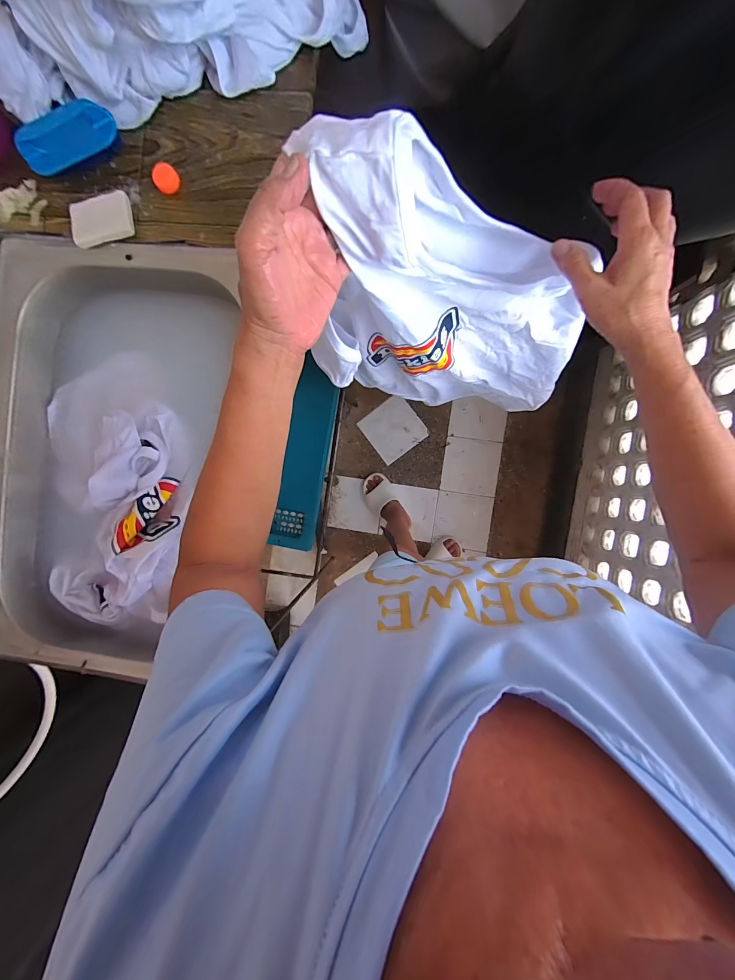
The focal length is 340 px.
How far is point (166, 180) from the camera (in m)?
0.453
